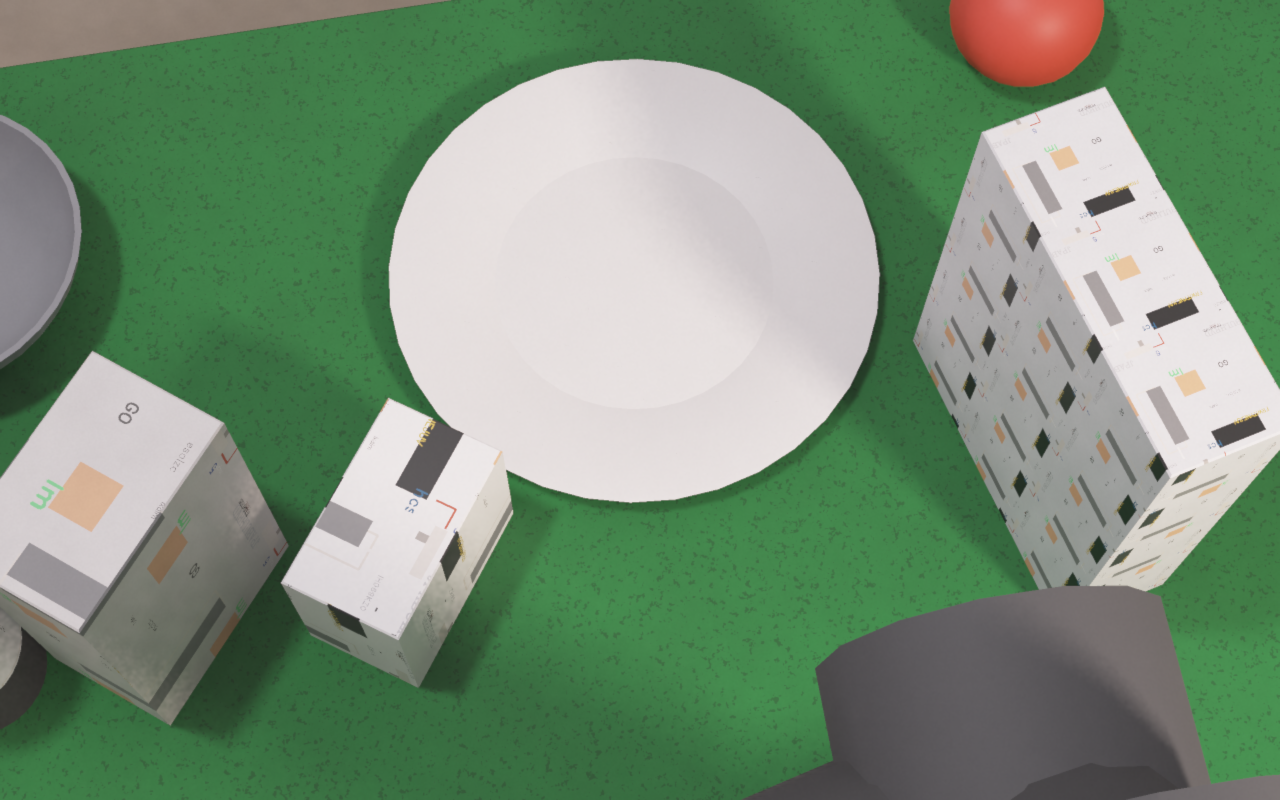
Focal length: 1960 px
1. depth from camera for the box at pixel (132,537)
The camera is separated from the box at pixel (132,537) by 740 mm.
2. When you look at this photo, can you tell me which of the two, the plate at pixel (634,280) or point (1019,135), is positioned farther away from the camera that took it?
In terms of distance to the camera, between the plate at pixel (634,280) and point (1019,135) the larger belongs to the plate at pixel (634,280).
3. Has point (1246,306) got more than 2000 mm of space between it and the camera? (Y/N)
N
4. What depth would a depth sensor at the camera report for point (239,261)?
From the viewpoint of this photo, point (239,261) is 956 mm away.
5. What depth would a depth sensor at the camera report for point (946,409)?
The image puts point (946,409) at a depth of 929 mm.
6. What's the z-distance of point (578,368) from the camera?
The estimated depth of point (578,368) from the camera is 931 mm.
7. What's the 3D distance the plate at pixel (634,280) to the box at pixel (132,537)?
A straight line from the plate at pixel (634,280) to the box at pixel (132,537) would be 302 mm long.
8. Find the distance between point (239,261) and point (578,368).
The 3D distance between point (239,261) and point (578,368) comes to 176 mm.
